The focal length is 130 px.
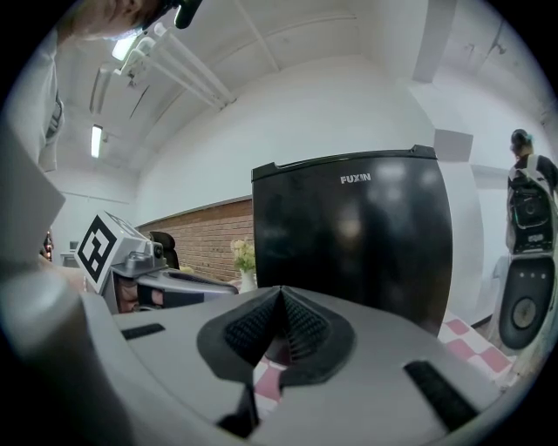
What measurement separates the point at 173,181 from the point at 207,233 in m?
1.165

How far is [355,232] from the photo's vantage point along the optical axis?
20.6 cm

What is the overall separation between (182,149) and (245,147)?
141.9 centimetres

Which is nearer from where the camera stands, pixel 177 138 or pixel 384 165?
pixel 384 165

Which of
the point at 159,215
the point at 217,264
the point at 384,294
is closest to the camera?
the point at 384,294

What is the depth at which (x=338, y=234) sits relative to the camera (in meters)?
0.215

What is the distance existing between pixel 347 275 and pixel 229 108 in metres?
2.060

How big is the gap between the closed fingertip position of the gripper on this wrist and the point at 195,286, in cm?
8.4

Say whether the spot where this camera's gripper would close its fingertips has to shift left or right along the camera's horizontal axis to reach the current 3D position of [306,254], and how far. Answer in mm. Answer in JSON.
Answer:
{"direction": "right", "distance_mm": 51}

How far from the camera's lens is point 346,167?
0.213 metres

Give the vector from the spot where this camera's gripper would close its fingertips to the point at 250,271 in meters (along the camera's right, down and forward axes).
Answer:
(-0.120, 0.146, 0.399)

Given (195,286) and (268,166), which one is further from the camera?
(268,166)

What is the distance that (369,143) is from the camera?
74.6 cm

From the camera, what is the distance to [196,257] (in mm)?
1497

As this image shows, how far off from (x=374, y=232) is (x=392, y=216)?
43 mm

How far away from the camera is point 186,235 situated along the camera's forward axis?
1622mm

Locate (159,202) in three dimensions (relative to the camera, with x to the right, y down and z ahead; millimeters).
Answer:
(-2183, -351, 1842)

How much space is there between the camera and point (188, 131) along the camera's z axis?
5.454 ft

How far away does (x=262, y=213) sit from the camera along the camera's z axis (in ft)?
0.869

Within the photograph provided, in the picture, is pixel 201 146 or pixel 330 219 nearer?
pixel 330 219

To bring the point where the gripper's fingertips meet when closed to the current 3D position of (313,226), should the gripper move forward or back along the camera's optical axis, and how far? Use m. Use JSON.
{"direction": "forward", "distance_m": 0.123}

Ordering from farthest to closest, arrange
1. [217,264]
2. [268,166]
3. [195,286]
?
[217,264] > [268,166] > [195,286]

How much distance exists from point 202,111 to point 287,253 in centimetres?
262.9

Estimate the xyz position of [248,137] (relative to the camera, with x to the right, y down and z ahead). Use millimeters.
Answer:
(-324, -830, 1135)

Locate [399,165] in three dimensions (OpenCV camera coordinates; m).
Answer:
(0.214, -0.103, 0.182)

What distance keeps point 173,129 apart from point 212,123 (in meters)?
1.294

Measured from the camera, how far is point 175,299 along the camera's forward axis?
9.1cm
